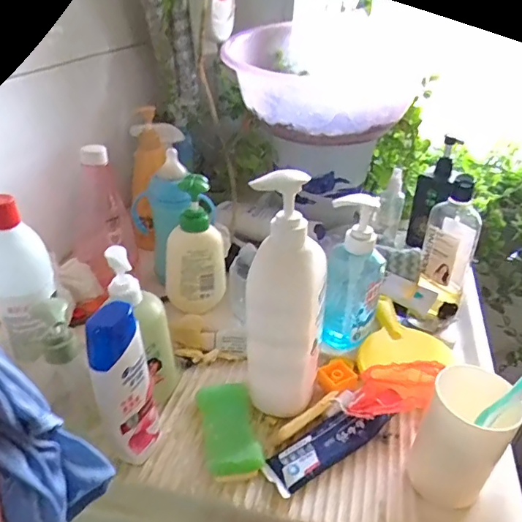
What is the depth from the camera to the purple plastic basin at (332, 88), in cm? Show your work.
Edges: (241, 97), (419, 81)
Real size parallel to the image plane ≈ 28.1 cm
Size in pixels = √((419 - 241)² + (97 - 81)²) = 179 px
Focal length ≈ 480 px
Distance = focal length · real size / size in pixels = 480 · 28.1 / 179 = 75.4 cm
